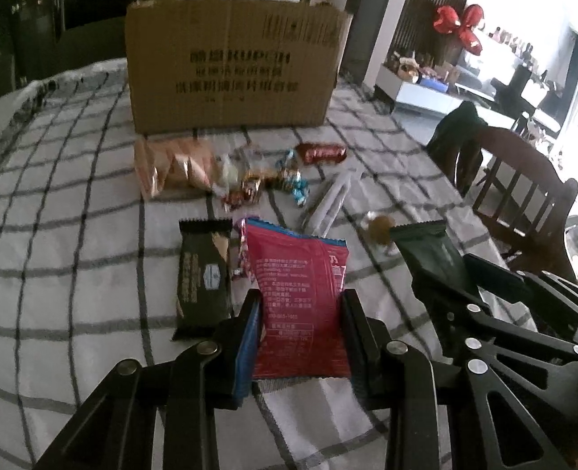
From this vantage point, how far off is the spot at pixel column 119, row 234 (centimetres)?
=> Roughly 18.8 centimetres
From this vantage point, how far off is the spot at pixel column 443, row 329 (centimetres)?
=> Roughly 11.7 centimetres
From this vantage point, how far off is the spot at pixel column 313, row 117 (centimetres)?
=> Roughly 31.0 centimetres
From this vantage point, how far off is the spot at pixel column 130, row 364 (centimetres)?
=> Roughly 6.7 centimetres
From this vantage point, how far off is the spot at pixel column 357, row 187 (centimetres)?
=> Roughly 26.6 centimetres
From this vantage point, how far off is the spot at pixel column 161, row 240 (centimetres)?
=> Roughly 19.2 centimetres
